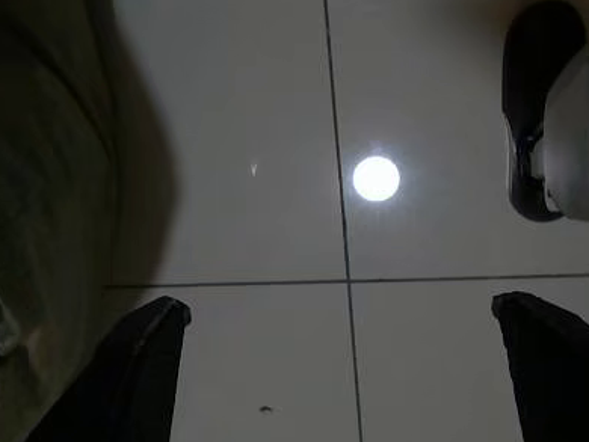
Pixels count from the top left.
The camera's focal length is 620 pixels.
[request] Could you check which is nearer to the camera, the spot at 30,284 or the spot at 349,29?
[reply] That's the spot at 30,284.
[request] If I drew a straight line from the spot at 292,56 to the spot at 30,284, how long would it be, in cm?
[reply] 31.8 cm or so.
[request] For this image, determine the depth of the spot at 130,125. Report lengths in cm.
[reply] Approximately 59.1 cm.
